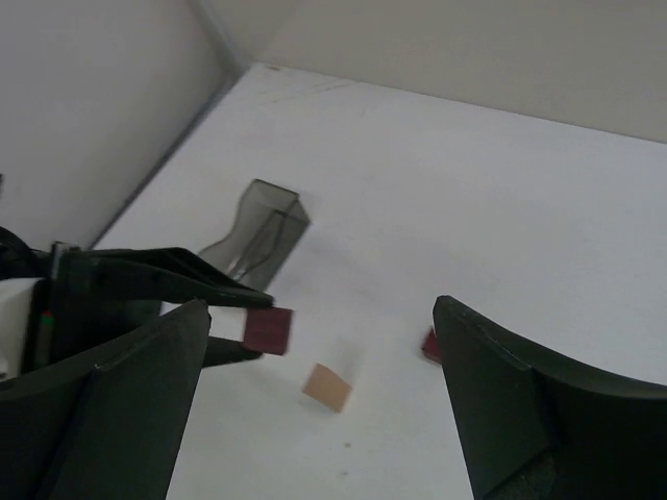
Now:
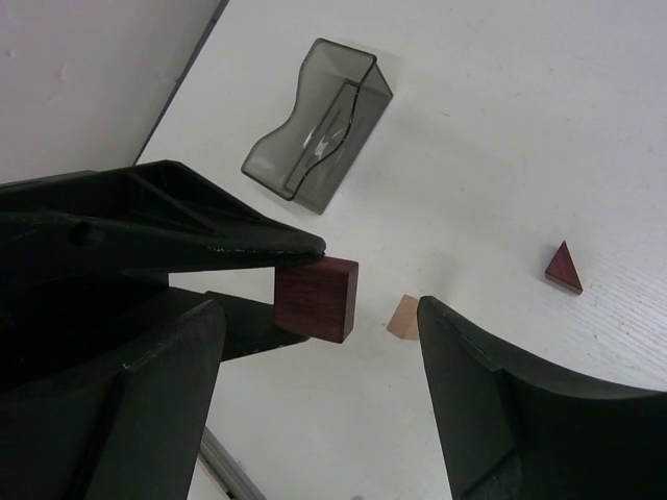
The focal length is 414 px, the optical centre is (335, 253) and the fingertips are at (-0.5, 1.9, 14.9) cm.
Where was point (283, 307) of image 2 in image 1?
[249, 334]
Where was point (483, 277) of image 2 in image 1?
[377, 356]
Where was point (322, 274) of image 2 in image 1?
[274, 313]
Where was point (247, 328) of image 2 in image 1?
[222, 349]
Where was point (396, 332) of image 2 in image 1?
[311, 392]
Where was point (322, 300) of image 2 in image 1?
[273, 329]
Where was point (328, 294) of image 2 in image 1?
[277, 326]
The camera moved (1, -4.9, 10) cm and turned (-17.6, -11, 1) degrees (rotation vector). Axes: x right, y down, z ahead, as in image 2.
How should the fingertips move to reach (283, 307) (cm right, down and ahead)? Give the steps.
In image 1: (249, 334)
Lens distortion: small
Corrected for the turn = (249, 334) rotated by (17.6, 11, -1) degrees = (331, 206)
Disparity in y = 206 - 307 = -101 px
Pixels from centre = 206 - 253 = -47 px
Depth = (focal length · move down - pixels from centre · move ahead) / disparity = (414 · (-4.9) - (-47) · 10) / (-101) = (-2028.6 - (-470)) / (-101) = -1558.6 / (-101) = 15.4 cm
Right of the camera = (x - centre x) · depth / focal length = (283 - 335) · 15.4 / 414 = -1.9 cm
Down from the camera = (y - centre y) · depth / focal length = (307 - 253) · 15.4 / 414 = 2.0 cm
From the fingertips = (right, down, depth) - fingertips = (-1.9, 2.0, 15.4) - (-0.5, 1.9, 14.9) = (-1.4, 0.1, 0.5) cm
Would closing now pinch that exact spot? yes
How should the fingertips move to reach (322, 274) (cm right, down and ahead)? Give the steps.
In image 1: (274, 313)
Lens distortion: small
Corrected for the turn = (274, 313) rotated by (17.6, 11, -1) degrees = (354, 185)
Disparity in y = 185 - 274 = -89 px
Pixels from centre = 185 - 253 = -68 px
Depth = (focal length · move down - pixels from centre · move ahead) / disparity = (414 · (-4.9) - (-68) · 10) / (-89) = (-2028.6 - (-680)) / (-89) = -1348.6 / (-89) = 15.2 cm
Right of the camera = (x - centre x) · depth / focal length = (322 - 335) · 15.2 / 414 = -0.5 cm
Down from the camera = (y - centre y) · depth / focal length = (274 - 253) · 15.2 / 414 = 0.8 cm
From the fingertips = (right, down, depth) - fingertips = (-0.5, 0.8, 15.2) - (-0.5, 1.9, 14.9) = (0.0, -1.1, 0.3) cm
Would closing now pinch that exact spot? maybe
